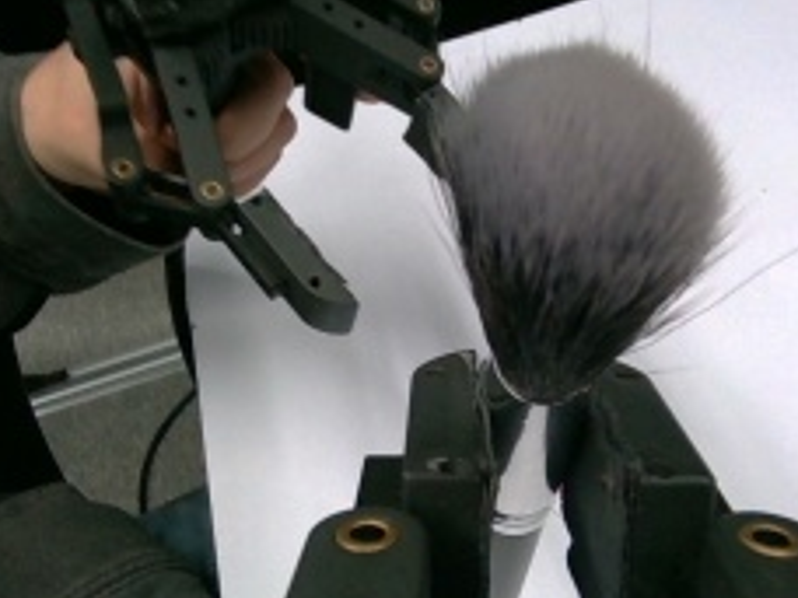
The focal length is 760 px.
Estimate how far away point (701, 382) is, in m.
0.306
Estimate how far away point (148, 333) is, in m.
1.324
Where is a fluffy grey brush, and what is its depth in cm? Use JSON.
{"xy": [586, 183], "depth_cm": 7.0}
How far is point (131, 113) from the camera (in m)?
0.212
